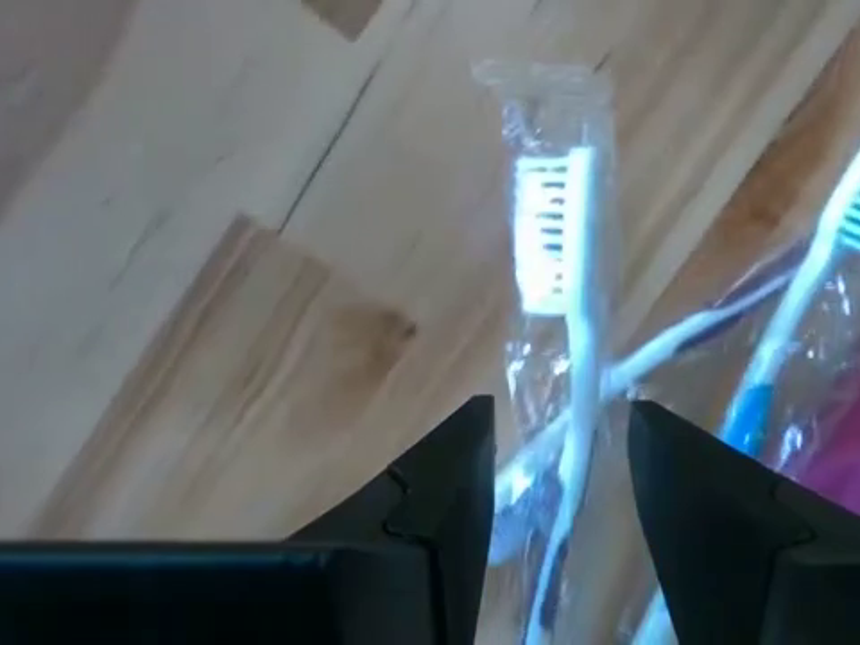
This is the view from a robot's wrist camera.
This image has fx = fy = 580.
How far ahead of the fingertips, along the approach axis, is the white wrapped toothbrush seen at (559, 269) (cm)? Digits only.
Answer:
2.9
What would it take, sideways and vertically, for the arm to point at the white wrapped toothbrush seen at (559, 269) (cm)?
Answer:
right by 0.2, up by 2.3
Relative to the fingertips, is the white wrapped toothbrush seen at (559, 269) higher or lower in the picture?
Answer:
higher
